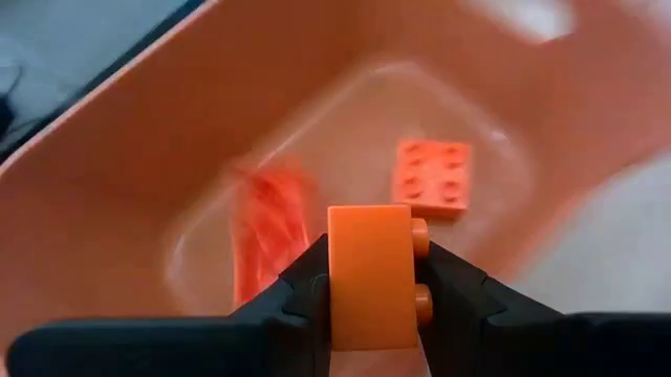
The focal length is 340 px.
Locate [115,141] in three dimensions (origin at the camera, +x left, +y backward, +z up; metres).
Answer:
(0.089, -0.135, 0.020)

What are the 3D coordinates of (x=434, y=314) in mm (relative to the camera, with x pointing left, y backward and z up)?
(-22, -79, -29)

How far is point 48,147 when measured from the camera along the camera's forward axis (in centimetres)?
11.9

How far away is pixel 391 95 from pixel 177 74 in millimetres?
111

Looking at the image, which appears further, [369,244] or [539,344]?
[369,244]

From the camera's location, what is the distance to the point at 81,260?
134 millimetres

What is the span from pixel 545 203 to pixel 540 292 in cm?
4.1

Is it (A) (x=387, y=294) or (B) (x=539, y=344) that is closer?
(B) (x=539, y=344)

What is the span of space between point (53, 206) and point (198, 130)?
0.207 ft

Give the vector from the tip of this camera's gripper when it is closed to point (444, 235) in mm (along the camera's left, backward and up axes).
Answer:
(-40, -53, -2)

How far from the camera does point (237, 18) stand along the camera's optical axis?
0.136 m

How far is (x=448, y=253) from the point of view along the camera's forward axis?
3.48 inches

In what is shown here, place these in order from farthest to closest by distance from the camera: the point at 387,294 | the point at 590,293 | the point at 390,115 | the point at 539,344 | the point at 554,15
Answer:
the point at 390,115
the point at 590,293
the point at 554,15
the point at 387,294
the point at 539,344

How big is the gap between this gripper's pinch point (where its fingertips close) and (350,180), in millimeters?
76

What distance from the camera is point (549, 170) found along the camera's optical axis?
0.497ft

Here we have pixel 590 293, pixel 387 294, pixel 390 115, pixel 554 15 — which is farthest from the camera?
pixel 390 115

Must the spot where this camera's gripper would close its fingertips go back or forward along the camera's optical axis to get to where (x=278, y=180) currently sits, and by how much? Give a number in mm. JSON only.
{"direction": "forward", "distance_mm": 68}

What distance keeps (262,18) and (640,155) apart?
0.146 m

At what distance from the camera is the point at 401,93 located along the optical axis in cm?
19.2

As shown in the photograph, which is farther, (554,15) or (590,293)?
(590,293)

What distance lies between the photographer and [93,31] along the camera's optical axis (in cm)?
25.3

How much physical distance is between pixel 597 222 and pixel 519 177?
41 mm

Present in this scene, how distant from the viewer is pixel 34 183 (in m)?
0.122

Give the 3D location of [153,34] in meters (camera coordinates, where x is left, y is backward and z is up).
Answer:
(0.133, -0.242, 0.114)

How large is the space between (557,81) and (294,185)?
0.123 meters

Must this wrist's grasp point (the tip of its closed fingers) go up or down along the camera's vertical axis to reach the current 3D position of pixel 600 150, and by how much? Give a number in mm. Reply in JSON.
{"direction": "up", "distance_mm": 34}

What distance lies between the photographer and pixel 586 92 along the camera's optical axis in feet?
0.400
